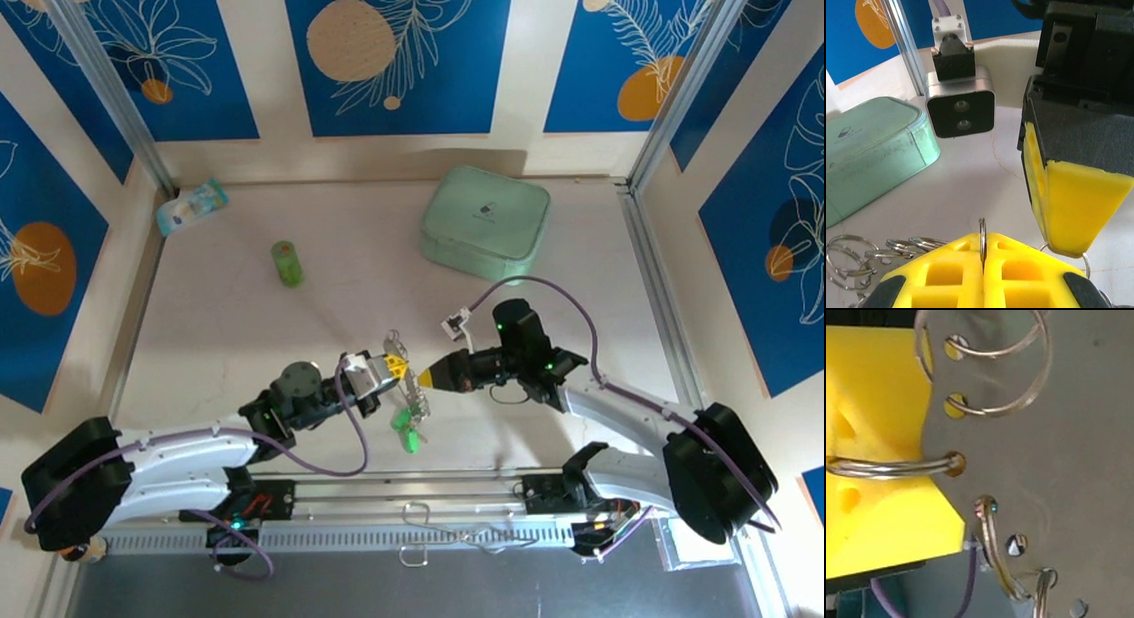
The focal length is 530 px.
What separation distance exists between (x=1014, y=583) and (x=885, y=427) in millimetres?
35

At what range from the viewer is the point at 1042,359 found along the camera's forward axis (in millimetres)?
95

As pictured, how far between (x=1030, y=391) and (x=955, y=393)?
1.4 centimetres

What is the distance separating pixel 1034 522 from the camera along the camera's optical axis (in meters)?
0.096

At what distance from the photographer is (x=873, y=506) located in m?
0.092

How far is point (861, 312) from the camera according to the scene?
15.8 centimetres

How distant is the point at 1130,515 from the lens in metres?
0.111

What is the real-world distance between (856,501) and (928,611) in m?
0.628

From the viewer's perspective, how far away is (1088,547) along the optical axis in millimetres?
104

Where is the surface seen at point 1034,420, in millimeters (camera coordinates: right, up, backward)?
(10, 8, -98)

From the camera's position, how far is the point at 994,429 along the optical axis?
9.3 centimetres

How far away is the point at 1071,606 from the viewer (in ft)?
0.329

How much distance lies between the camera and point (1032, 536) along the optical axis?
96mm

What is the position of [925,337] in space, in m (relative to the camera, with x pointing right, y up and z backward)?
(-0.009, 0.020, -0.086)

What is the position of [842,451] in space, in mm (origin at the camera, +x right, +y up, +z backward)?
(-24, 2, -96)

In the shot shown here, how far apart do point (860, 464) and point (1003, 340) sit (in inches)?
1.29
